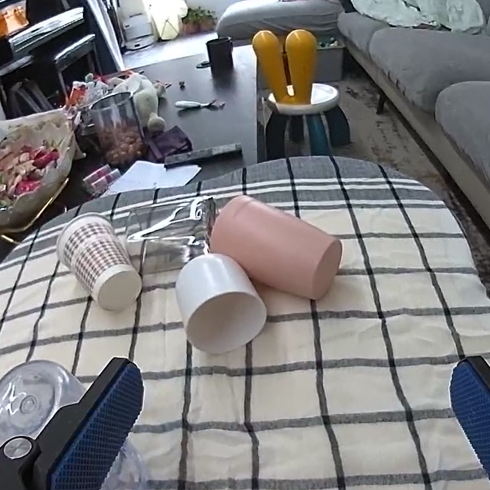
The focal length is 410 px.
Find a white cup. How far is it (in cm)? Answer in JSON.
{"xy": [222, 302], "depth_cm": 31.5}
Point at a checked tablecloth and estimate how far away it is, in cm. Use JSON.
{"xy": [324, 458], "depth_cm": 26.6}
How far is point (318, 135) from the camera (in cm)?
144.5
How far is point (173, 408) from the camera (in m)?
0.306
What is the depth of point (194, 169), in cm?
76.5
